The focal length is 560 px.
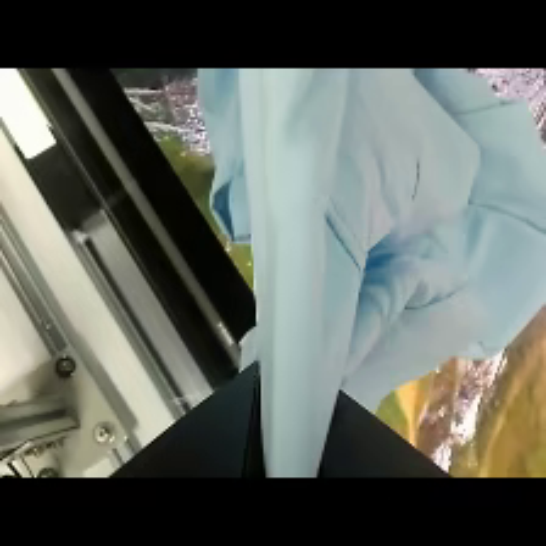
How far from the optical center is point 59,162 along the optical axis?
54.2 centimetres

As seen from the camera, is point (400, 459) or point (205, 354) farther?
point (205, 354)

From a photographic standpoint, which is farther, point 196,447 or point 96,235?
point 96,235

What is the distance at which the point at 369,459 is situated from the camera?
107mm

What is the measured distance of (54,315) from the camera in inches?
20.91

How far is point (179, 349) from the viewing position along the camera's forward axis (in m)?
0.521

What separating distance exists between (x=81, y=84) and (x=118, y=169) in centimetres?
9.1

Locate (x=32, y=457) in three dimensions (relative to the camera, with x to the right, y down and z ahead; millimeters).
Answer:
(-186, 139, 507)

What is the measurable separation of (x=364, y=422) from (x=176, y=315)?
0.409m

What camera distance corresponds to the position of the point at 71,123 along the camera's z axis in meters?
0.540

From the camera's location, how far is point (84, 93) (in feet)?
1.764

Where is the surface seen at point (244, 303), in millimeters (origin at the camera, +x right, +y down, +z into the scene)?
(6, 0, 515)

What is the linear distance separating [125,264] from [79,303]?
2.26 inches

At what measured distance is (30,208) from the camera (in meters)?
0.544

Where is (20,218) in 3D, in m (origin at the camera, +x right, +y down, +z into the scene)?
(-0.212, -0.083, 0.544)

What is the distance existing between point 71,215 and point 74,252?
0.118ft

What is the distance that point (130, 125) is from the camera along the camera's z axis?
52.9 centimetres

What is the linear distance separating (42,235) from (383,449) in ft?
1.609

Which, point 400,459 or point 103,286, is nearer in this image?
point 400,459

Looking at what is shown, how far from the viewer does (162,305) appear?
526mm

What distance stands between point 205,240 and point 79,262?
12.5cm
